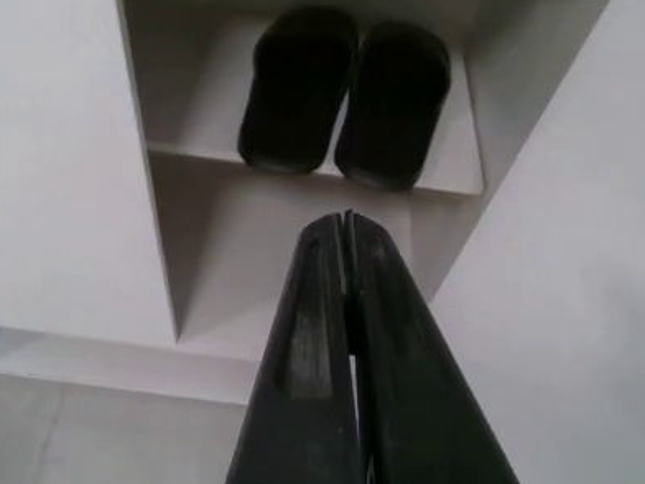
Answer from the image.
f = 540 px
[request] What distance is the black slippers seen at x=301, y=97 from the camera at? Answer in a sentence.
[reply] The black slippers seen at x=301, y=97 sit 47.3 cm from the camera.
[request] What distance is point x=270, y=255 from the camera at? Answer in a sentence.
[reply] Point x=270, y=255 sits 67.1 cm from the camera.
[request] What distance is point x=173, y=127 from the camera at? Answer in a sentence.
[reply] Point x=173, y=127 sits 45.8 cm from the camera.
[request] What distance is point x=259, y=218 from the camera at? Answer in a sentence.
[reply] Point x=259, y=218 sits 69.7 cm from the camera.
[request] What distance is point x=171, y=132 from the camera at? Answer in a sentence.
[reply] Point x=171, y=132 sits 45.6 cm from the camera.
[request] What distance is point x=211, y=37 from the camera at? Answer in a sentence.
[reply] Point x=211, y=37 sits 52.3 cm from the camera.
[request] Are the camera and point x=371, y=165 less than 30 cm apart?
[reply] no
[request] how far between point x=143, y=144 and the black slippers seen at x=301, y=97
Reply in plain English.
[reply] Straight-line distance, point x=143, y=144 to the black slippers seen at x=301, y=97: 14.1 cm.
